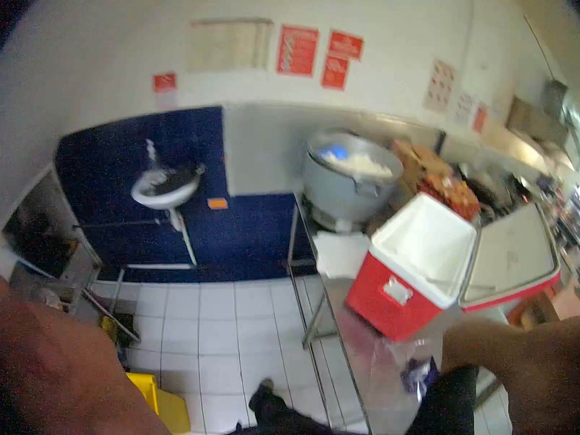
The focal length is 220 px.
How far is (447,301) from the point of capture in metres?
0.46

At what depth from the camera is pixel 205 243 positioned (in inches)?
65.39

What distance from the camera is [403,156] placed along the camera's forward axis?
1129 mm

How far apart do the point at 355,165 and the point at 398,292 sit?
28.67 inches

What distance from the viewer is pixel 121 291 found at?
147.7 centimetres

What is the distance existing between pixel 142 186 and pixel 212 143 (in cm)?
50.1

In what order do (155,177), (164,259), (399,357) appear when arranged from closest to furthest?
(399,357)
(155,177)
(164,259)

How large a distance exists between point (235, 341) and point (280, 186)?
3.820ft

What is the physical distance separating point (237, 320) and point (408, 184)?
151.2cm

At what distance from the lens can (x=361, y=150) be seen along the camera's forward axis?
1208mm

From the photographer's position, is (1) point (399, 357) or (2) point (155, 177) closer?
(1) point (399, 357)

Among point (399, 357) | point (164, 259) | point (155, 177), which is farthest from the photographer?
point (164, 259)

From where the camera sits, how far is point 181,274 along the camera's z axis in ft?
5.89

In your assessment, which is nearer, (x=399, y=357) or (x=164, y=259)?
(x=399, y=357)

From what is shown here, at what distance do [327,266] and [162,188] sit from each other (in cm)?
100.3

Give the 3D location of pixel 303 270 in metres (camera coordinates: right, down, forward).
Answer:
(0.104, 0.425, 1.775)

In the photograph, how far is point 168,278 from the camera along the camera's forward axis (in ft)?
5.77

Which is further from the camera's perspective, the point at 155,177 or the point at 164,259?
the point at 164,259

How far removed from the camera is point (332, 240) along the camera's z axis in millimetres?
1077

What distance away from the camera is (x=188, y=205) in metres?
1.44

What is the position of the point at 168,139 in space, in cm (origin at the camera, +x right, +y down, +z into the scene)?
(-70.9, -45.0, 110.3)

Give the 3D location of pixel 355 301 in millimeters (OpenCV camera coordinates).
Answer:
(242, 317, 774)

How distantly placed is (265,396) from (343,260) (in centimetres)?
91.8
